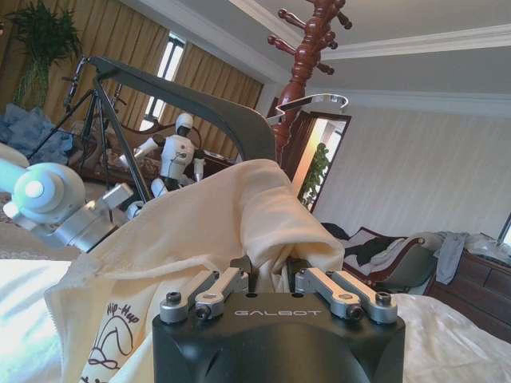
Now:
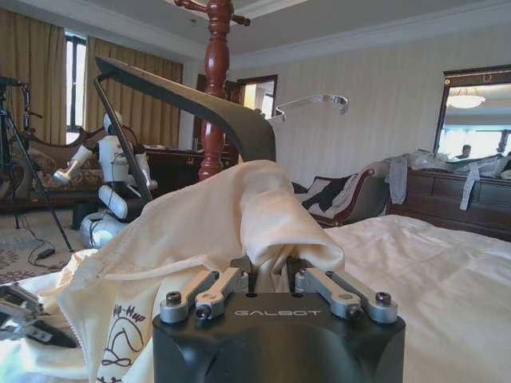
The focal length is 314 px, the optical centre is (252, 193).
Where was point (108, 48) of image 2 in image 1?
[201, 55]
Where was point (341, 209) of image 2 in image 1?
[378, 269]
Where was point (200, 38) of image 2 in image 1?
[285, 65]
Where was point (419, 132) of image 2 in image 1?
[487, 215]
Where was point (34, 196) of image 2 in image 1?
[98, 169]
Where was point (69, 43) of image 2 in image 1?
[169, 43]
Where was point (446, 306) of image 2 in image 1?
out of view
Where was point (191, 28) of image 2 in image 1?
[281, 54]
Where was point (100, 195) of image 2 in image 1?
[152, 186]
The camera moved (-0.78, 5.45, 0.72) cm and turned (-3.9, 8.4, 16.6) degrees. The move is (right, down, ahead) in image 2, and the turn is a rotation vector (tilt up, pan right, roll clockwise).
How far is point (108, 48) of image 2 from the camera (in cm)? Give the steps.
Same point in image 1: (201, 55)
Lens distortion: small
Without the rotation = (201, 55) rotated by (3.9, -8.4, -16.6) degrees = (106, 51)
Shift in y = 51 - 48 = 3 px, too small to triangulate
Depth by eye ≈ 463.0 cm
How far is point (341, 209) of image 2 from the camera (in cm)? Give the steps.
Same point in image 1: (378, 269)
Lens distortion: small
Without the rotation = (378, 269) rotated by (3.9, -8.4, -16.6) degrees = (339, 214)
Shift in y = 214 - 209 = 5 px, too small to triangulate
Depth by eye ≈ 324.4 cm
